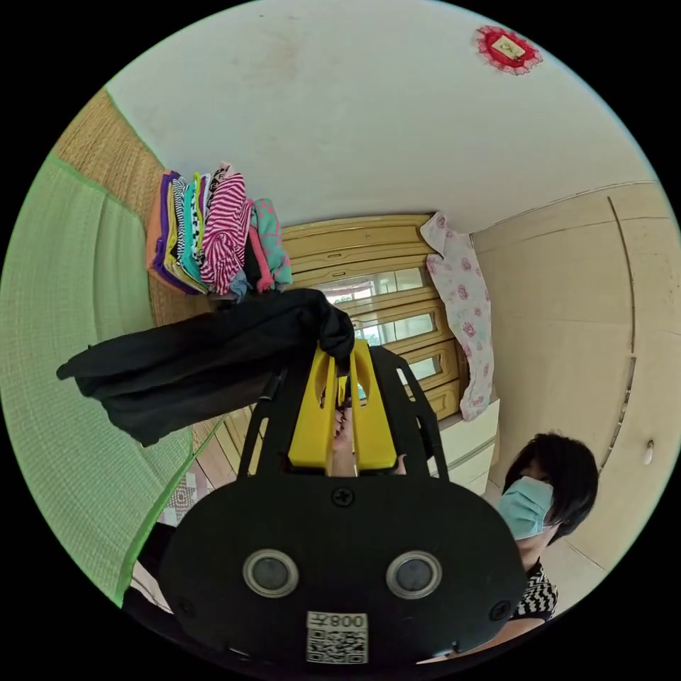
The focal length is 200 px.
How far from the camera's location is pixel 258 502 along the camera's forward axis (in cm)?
4.4

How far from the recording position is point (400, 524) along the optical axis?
0.130 ft

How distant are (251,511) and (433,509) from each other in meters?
0.051

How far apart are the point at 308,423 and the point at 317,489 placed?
0.028 meters

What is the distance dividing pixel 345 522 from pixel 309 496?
0.012 m

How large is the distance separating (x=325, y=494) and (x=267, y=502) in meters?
0.017

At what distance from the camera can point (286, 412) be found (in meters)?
0.077

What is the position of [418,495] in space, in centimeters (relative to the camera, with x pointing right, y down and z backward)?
(2.1, 4.2, -4.6)

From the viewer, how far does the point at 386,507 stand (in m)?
0.044

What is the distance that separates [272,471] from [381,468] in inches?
1.46

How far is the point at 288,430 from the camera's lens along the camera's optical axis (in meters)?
0.070

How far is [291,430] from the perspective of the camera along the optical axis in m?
0.070

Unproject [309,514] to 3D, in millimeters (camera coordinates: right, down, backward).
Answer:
(-9, 45, -42)

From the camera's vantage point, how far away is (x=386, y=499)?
4.6 centimetres

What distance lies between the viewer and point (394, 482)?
0.164ft

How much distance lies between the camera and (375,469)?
6.2 cm

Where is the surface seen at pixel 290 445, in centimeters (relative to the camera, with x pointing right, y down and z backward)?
(-1.9, 3.5, -6.6)

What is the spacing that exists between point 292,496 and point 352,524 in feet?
0.060
